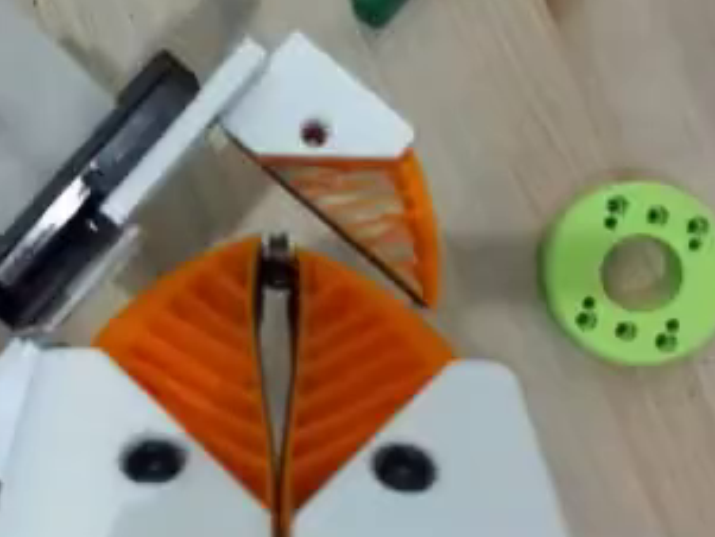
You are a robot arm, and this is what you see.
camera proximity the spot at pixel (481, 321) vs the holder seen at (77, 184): holder seen at (77, 184)
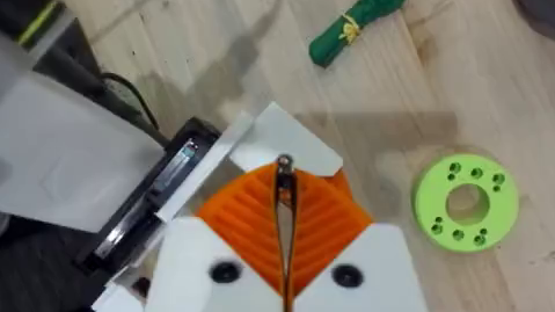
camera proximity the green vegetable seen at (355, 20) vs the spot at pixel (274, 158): spot at pixel (274, 158)
